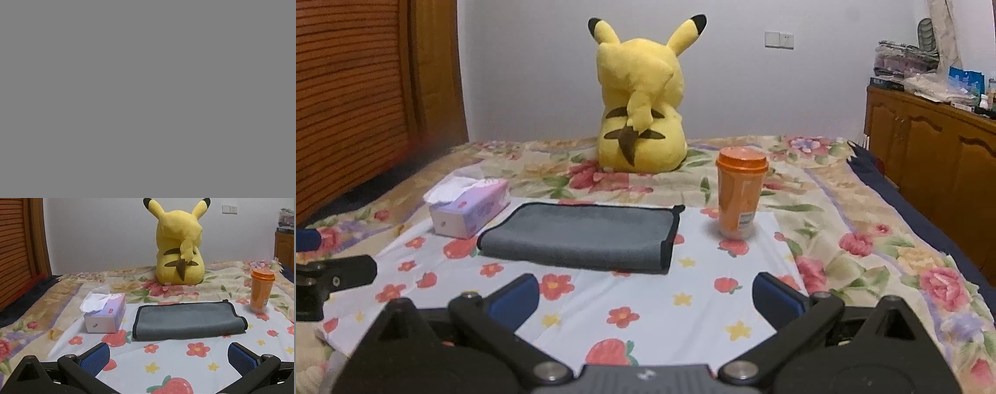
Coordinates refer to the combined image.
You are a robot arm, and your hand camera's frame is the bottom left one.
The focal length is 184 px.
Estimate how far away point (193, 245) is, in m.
0.866
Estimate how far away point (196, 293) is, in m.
0.776
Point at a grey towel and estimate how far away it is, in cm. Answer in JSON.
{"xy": [188, 322], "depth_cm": 50.2}
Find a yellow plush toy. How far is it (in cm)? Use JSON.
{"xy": [181, 249], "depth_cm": 79.4}
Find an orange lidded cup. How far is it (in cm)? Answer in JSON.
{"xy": [261, 291], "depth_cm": 53.7}
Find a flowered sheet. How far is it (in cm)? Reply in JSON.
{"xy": [176, 363], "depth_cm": 37.8}
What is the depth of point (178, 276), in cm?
83.1
